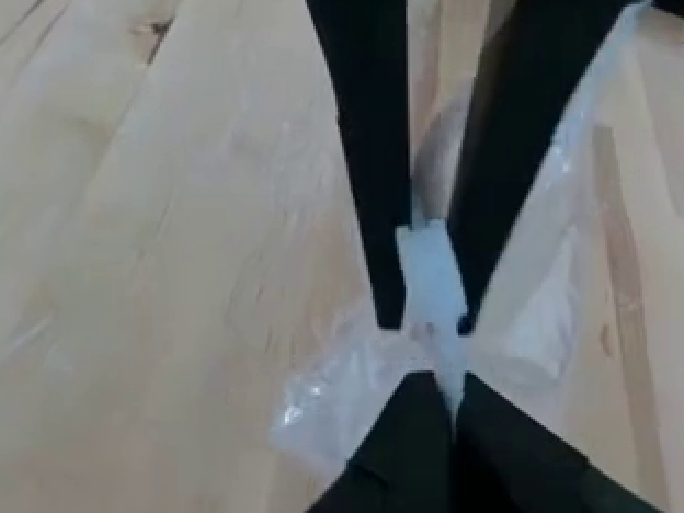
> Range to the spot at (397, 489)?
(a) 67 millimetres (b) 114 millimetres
a
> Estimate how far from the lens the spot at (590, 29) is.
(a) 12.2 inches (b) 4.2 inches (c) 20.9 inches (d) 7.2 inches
b
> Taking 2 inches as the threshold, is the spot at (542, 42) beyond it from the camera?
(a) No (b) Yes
b
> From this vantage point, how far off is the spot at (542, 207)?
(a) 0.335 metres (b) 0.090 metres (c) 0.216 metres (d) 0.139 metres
a
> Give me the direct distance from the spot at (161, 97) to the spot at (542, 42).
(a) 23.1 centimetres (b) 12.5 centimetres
a
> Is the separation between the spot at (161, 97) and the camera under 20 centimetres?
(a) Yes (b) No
b
